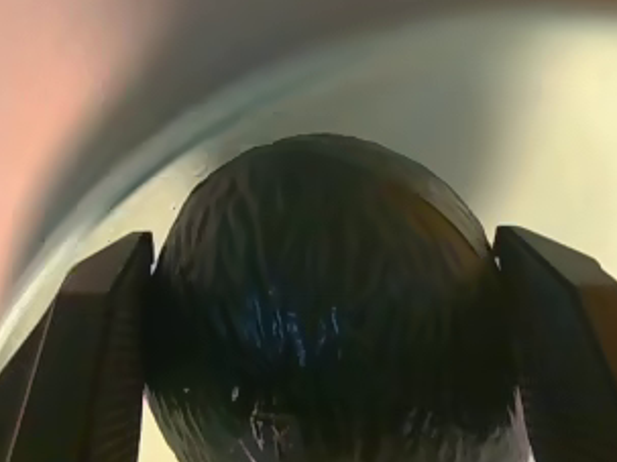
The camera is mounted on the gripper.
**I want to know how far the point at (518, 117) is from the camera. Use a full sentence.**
The distance between the lens and the point at (518, 117) is 0.170 m.

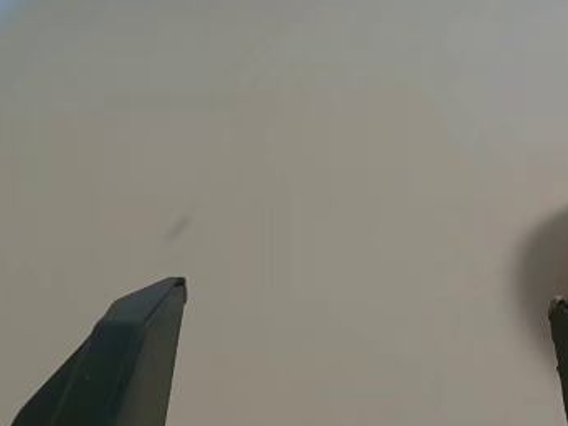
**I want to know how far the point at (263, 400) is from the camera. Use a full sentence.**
The distance between the lens and the point at (263, 400) is 0.239 m.

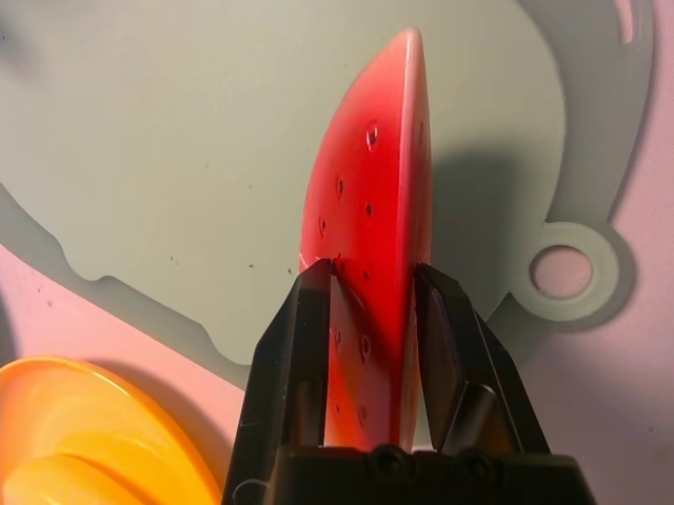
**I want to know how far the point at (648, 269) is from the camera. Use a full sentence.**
The distance between the lens and the point at (648, 269) is 0.143 m.

